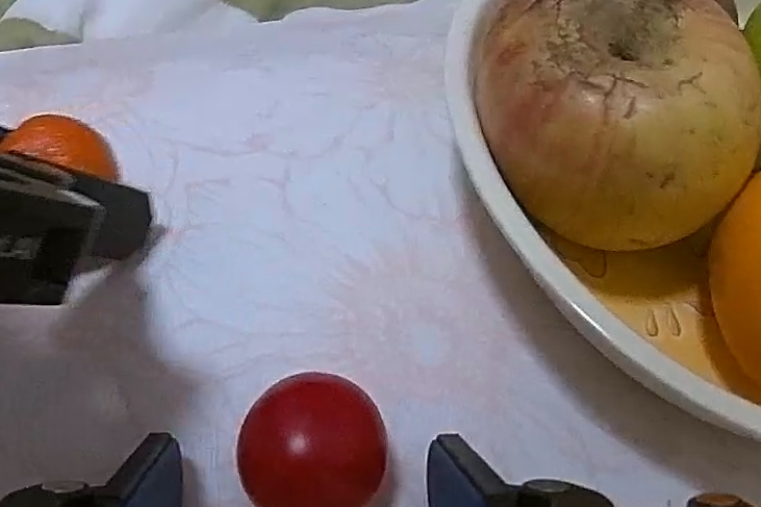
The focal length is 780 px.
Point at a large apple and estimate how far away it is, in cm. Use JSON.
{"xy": [616, 105], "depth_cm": 15.2}
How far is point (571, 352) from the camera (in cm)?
18.4
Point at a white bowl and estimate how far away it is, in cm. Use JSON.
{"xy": [467, 64], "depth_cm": 19.6}
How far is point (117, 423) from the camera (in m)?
0.17
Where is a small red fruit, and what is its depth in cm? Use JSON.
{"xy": [312, 464], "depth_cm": 14.6}
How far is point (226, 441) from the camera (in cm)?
17.2
